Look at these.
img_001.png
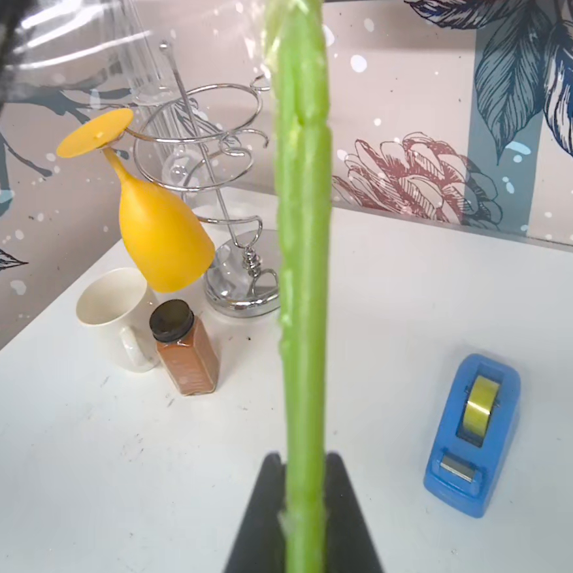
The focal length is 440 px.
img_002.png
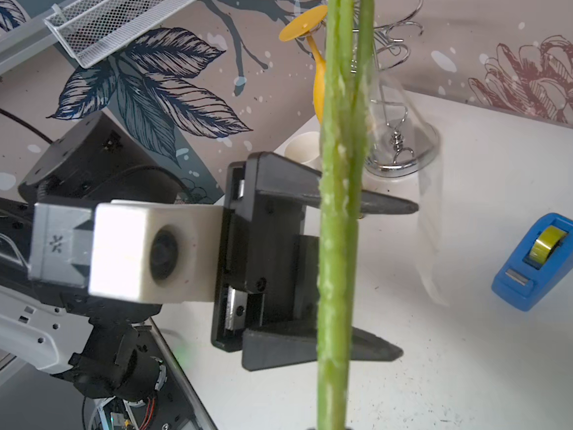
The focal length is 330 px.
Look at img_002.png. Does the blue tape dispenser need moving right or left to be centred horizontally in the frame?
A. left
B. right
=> A. left
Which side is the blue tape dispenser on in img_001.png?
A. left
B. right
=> B. right
